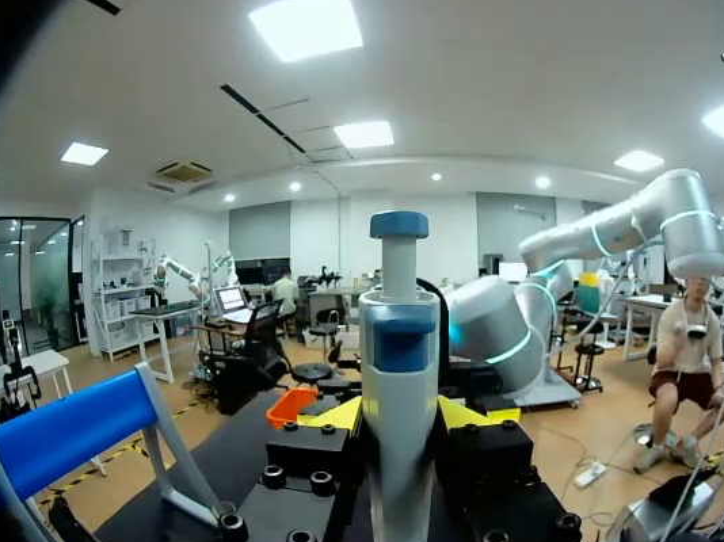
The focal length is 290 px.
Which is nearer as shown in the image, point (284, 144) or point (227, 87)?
point (227, 87)

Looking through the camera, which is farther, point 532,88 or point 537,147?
point 537,147

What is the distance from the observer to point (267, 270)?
5.78 metres

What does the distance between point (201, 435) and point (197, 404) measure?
21.66 inches

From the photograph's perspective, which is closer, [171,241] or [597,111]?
[597,111]

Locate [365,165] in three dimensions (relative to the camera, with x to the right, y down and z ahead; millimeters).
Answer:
(21, -1479, 3864)

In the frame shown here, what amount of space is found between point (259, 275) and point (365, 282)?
266.8 cm

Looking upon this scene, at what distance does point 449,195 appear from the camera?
5133 millimetres

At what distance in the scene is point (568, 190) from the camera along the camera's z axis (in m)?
4.15

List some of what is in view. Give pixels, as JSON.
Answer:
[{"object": "pipette", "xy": [397, 400]}]

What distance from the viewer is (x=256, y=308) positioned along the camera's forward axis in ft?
5.07

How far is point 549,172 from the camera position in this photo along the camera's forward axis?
350.4 centimetres

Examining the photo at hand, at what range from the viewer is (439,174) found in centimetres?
418.1

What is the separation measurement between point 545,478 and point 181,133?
4.14 meters

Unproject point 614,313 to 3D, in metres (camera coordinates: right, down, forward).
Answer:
(3.712, 0.569, 3.002)

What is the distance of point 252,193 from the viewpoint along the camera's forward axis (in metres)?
4.86

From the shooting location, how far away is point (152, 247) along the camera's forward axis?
13.096 feet

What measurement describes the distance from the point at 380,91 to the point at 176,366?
3.74 metres
